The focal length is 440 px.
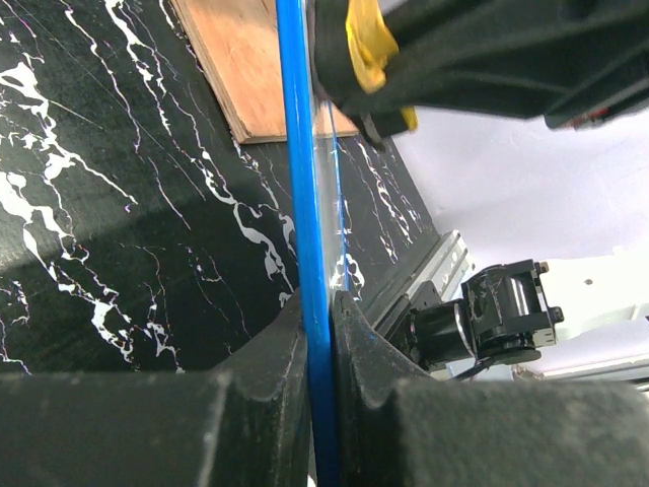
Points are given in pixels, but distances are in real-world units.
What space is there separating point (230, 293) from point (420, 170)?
1.532 feet

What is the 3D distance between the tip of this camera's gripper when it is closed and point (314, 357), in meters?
0.05

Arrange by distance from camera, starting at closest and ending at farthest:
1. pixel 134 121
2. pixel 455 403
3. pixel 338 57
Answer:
1. pixel 455 403
2. pixel 338 57
3. pixel 134 121

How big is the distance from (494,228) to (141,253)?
577 mm

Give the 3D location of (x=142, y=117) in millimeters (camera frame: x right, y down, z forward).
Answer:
(-124, -86, 299)

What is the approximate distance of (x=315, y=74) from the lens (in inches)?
4.95

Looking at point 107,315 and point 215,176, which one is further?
point 215,176

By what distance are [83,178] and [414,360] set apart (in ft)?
1.12

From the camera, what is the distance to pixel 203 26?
0.37 meters

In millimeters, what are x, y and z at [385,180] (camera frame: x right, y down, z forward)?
(83, -85, 591)

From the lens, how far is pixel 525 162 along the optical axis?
638mm

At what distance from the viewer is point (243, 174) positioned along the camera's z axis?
0.36 metres

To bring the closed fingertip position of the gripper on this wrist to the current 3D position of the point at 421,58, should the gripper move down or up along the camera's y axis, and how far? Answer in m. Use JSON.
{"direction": "up", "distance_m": 0.078}

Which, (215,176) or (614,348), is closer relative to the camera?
(215,176)

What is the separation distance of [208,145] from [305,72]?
0.26m

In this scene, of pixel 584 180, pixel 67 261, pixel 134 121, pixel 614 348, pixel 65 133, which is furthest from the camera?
pixel 614 348

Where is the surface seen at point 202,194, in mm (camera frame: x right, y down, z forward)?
(-88, -35, 318)

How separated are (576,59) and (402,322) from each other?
36.0 cm

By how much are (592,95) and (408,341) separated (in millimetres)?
348

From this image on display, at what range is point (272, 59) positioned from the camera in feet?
1.44

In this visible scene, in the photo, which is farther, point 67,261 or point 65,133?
point 65,133

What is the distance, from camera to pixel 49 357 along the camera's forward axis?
204mm

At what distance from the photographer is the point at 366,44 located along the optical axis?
13.3 centimetres

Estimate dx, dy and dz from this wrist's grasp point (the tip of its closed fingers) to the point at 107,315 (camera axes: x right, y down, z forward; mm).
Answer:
(-114, 19, 83)

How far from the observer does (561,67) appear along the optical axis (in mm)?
142

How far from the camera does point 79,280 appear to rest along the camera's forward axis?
228 mm

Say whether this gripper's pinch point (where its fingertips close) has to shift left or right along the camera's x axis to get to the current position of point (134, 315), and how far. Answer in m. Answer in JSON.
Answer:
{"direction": "left", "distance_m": 0.105}
